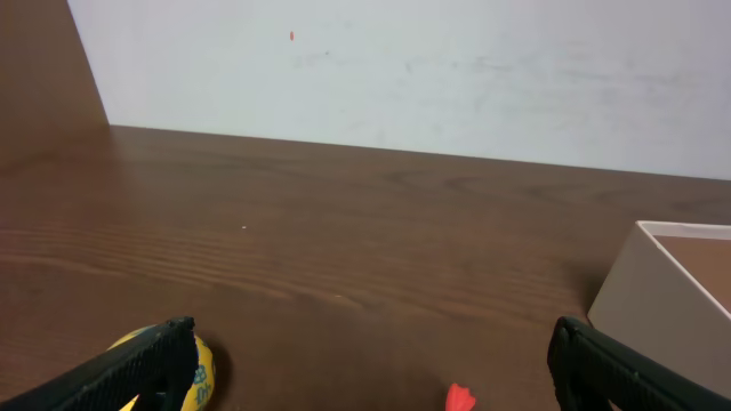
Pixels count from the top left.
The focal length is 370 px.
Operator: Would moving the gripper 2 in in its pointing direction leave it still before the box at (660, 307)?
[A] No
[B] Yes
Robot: [B] Yes
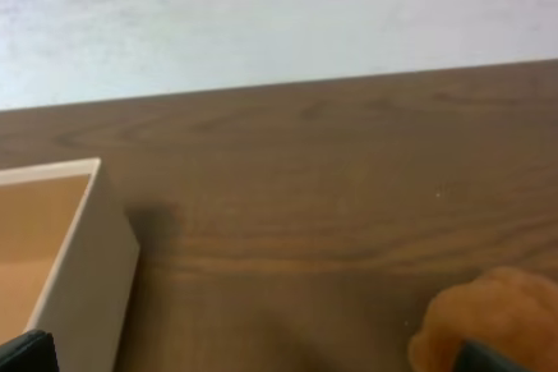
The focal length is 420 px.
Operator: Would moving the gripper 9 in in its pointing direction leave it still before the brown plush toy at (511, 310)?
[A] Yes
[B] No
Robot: [B] No
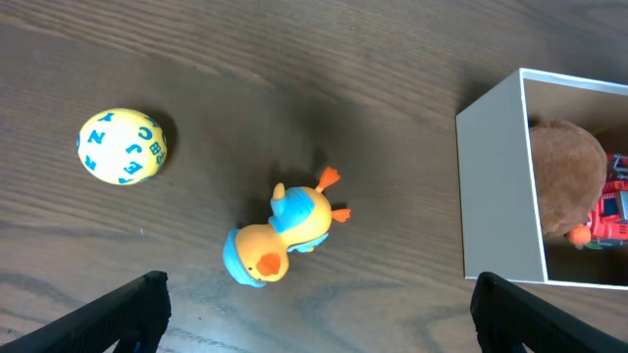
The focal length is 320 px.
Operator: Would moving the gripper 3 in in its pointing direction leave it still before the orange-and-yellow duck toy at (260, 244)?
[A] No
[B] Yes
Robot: [B] Yes
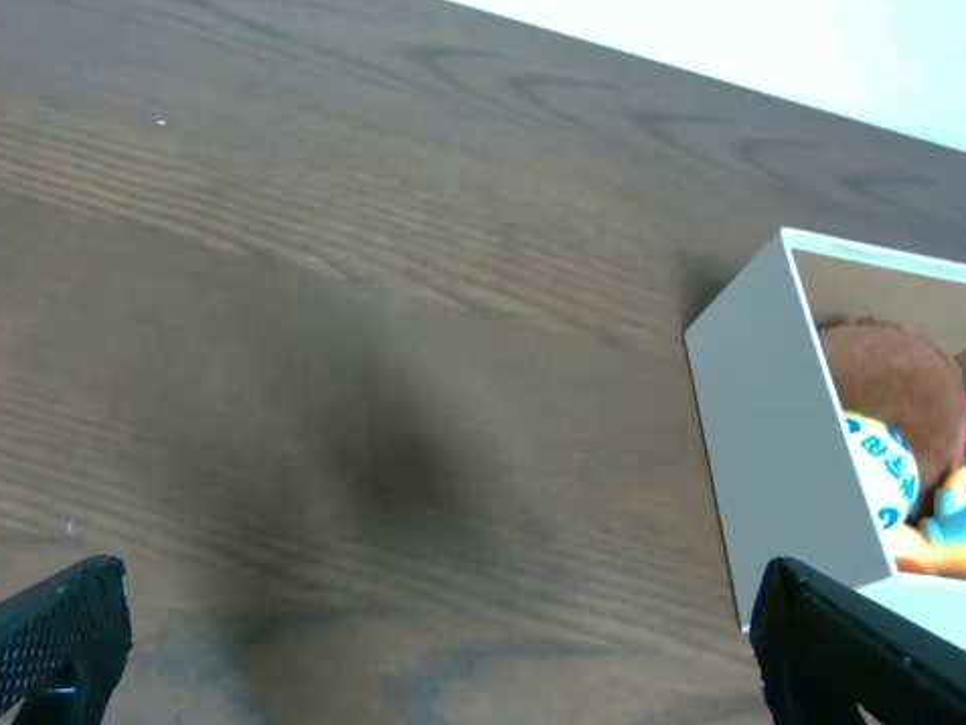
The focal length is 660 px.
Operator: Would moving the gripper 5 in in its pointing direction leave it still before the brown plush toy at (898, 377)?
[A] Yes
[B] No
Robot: [A] Yes
